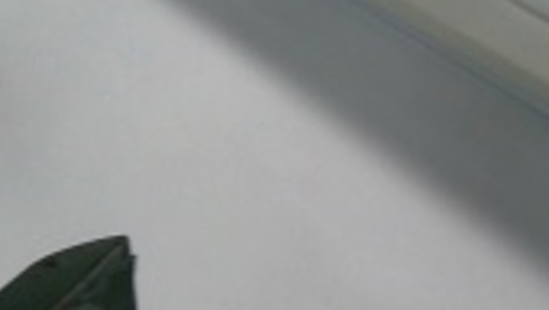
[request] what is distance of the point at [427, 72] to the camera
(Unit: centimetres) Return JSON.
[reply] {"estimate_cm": 23.2}
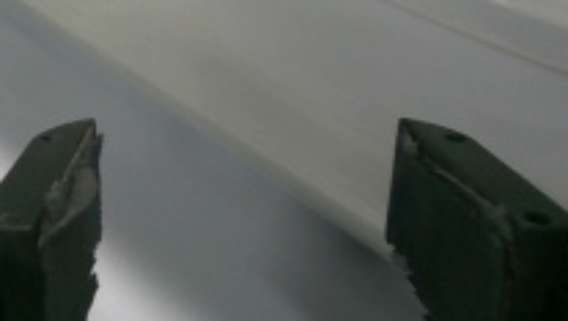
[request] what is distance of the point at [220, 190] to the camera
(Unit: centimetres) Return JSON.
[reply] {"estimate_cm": 17.0}
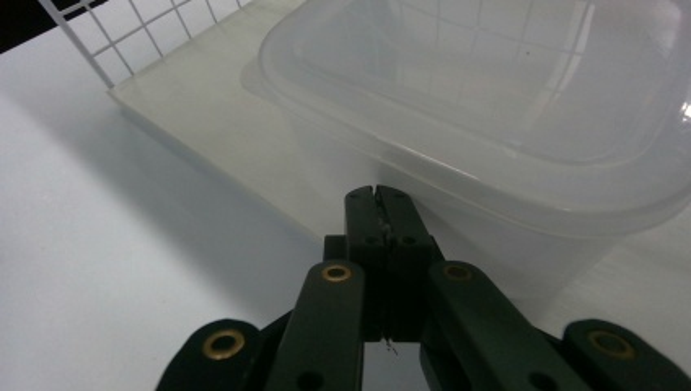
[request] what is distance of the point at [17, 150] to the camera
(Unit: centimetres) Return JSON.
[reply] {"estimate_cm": 22.8}
